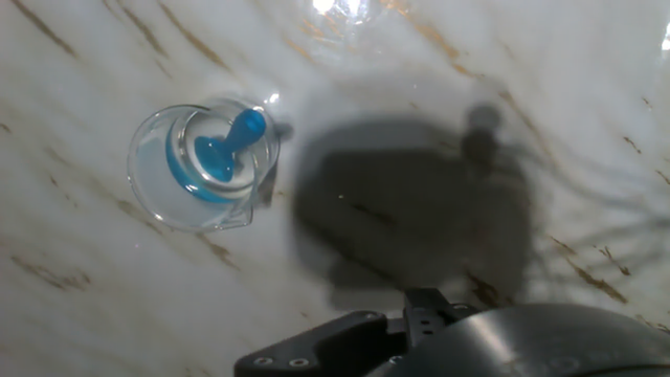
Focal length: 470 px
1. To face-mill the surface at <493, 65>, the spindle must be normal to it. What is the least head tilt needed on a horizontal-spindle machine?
approximately 90°
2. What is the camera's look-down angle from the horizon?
approximately 74°
